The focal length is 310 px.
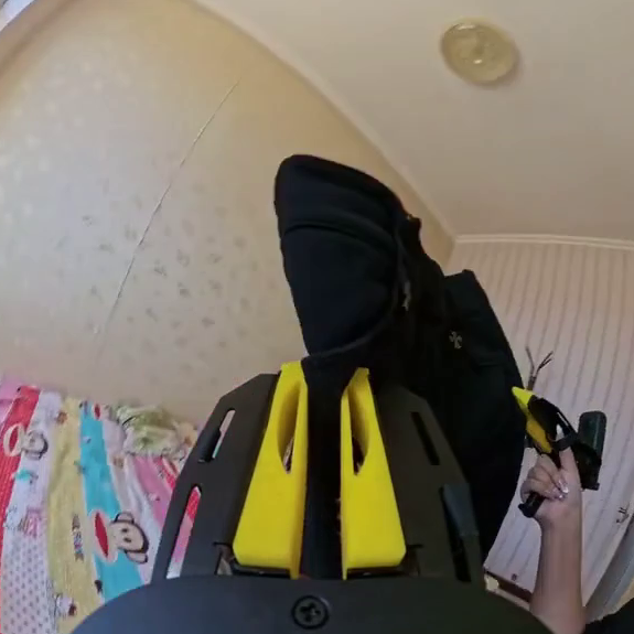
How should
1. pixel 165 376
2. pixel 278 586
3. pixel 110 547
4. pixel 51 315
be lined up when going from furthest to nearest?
pixel 165 376, pixel 51 315, pixel 110 547, pixel 278 586

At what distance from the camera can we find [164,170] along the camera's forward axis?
1526 millimetres

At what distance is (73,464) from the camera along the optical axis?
84.3cm

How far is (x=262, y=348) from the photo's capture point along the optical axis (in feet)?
6.72

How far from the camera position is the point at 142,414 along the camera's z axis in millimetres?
1422

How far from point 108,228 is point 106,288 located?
310 mm

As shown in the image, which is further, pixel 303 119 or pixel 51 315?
pixel 303 119

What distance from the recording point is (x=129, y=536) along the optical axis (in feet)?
2.18

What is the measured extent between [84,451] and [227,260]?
4.159 feet

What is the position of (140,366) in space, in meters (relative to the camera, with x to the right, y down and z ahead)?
(-1.012, 0.249, 1.605)

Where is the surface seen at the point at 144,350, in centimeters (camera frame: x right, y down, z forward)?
(-97.4, 15.6, 160.8)

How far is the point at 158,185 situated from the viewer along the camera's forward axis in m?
1.52

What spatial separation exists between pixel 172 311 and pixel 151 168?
80.9 cm

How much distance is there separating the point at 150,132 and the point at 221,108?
447 millimetres

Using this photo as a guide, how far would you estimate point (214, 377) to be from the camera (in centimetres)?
188.1

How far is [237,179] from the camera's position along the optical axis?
1.77 metres

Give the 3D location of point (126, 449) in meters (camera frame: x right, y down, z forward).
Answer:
(-0.869, 0.556, 1.159)

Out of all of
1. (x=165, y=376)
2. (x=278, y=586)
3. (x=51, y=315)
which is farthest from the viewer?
(x=165, y=376)

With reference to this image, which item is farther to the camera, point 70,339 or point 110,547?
point 70,339

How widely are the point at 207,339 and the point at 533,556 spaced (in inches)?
114.49

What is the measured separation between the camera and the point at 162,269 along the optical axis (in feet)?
5.27

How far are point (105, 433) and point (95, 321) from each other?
60.1 cm

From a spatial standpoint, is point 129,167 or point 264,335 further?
point 264,335
